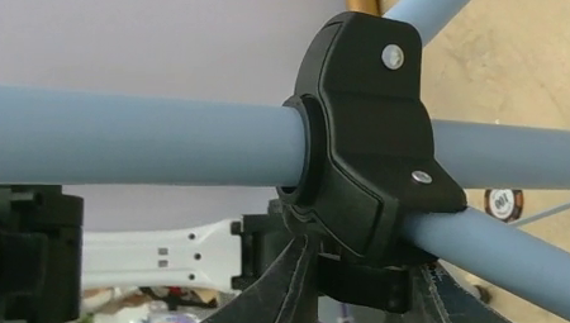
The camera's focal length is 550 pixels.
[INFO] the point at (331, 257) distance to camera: 13.2 centimetres
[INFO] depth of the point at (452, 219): 10.5 centimetres
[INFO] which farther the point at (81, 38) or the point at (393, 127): the point at (81, 38)
